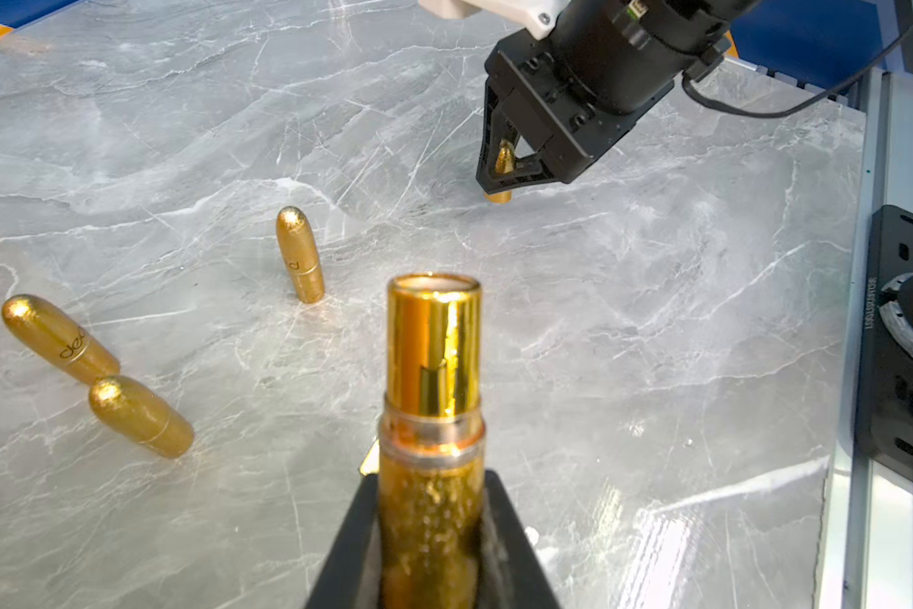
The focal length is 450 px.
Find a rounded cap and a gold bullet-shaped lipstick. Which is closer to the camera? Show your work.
Rounded cap: pixel (434, 303), depth ≈ 6.6 cm
Gold bullet-shaped lipstick: pixel (129, 407), depth ≈ 18.3 cm
Comparison: 6.6 < 18.3
Closer: rounded cap
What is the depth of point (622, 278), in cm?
30.4
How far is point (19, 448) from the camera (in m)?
0.230
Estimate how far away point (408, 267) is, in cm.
30.1
